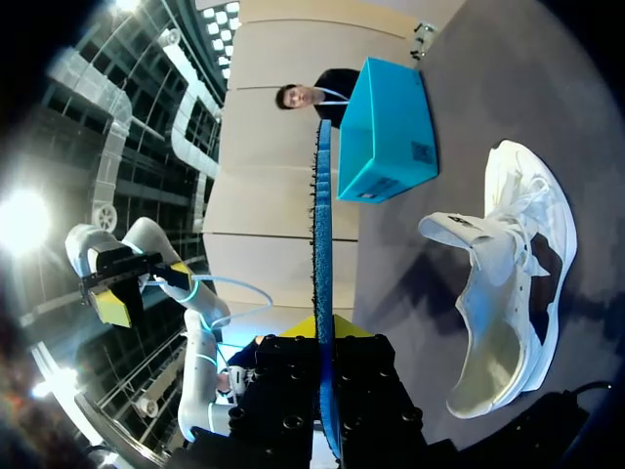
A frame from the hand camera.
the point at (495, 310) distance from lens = 143 millimetres
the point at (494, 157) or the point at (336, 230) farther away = The point at (336, 230)
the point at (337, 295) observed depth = 1912 millimetres
